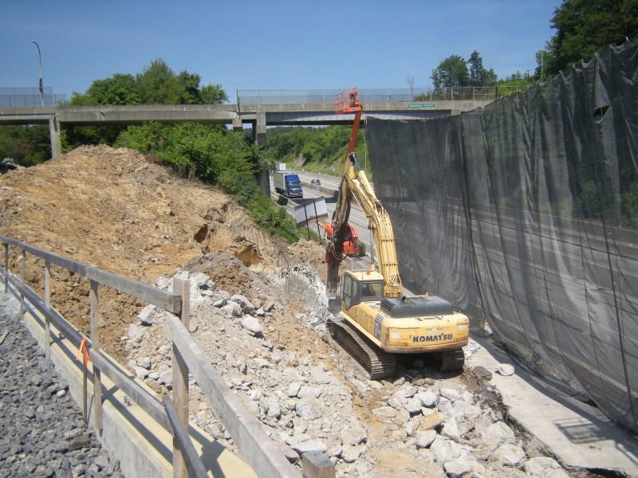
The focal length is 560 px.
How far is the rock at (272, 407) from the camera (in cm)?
896.9
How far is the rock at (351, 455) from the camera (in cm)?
857.0
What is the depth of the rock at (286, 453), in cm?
762.5
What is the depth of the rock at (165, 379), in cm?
862.5
